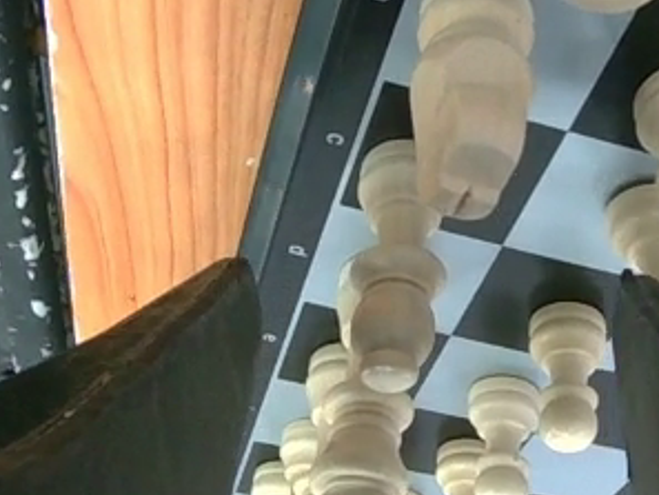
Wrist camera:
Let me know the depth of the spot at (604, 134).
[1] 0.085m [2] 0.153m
[2]
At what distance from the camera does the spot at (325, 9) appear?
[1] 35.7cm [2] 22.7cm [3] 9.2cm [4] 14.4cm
[4]
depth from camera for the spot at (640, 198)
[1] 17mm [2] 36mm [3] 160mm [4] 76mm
[3]
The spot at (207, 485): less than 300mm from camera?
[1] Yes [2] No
[1]
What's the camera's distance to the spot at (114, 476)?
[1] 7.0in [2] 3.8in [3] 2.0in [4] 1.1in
[2]
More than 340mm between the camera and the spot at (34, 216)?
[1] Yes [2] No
[2]
